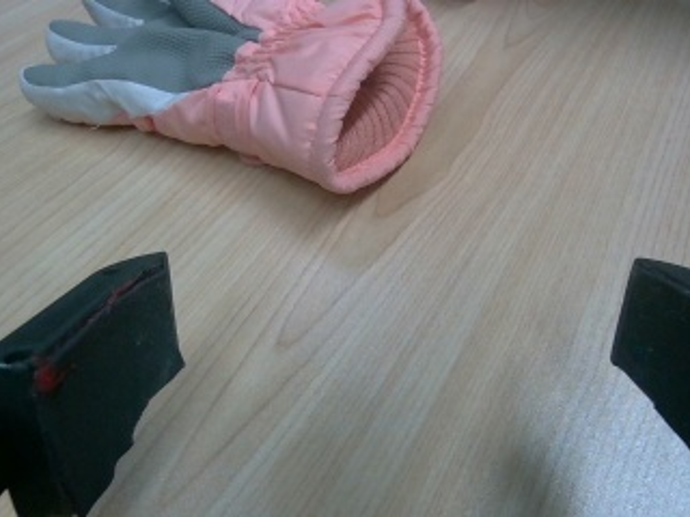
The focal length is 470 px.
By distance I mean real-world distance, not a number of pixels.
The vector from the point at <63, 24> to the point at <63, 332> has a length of 23.8cm.
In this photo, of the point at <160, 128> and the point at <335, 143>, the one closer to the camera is the point at <335, 143>.
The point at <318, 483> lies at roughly 11.6cm from the camera.
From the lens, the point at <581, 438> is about 11.5cm away.
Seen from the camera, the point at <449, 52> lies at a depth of 23.2cm.
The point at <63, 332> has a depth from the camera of 6.4cm.
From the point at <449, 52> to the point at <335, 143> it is 11.9cm.
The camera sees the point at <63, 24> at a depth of 23.6cm.
